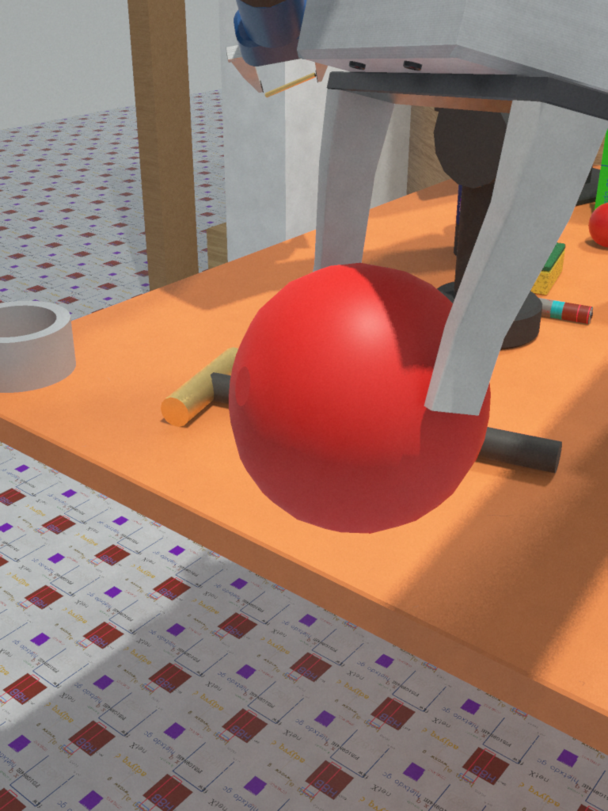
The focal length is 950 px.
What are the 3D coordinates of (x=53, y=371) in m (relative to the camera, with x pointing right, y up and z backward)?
(-0.225, 0.030, -0.855)

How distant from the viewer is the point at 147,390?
0.85 m

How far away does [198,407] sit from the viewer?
0.79 metres

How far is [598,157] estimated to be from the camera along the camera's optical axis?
7.846ft

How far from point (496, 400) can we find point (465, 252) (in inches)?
6.57

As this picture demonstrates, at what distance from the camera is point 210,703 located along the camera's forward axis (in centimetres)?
156.3

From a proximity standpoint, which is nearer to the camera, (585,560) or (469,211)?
(585,560)

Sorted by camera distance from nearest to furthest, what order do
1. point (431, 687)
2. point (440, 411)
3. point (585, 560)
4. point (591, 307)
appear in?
1. point (440, 411)
2. point (585, 560)
3. point (591, 307)
4. point (431, 687)

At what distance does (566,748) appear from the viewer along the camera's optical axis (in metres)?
1.48

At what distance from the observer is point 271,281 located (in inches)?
43.22

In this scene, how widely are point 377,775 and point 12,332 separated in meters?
0.91

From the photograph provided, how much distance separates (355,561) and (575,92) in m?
0.45

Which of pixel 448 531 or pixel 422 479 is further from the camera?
pixel 448 531

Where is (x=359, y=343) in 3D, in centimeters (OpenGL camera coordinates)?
(1.5, 1.7, -25.6)

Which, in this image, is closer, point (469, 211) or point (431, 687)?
point (469, 211)

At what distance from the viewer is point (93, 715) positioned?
5.049ft

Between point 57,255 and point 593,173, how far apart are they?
2.50 metres

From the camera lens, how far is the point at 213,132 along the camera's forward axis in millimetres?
5554

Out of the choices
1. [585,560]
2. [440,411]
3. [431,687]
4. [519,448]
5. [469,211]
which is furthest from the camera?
[431,687]

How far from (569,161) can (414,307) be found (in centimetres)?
5.9

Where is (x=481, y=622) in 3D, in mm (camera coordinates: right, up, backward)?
(107, -131, -574)

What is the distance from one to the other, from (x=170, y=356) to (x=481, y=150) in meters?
0.34

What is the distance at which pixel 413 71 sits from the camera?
26.8 cm
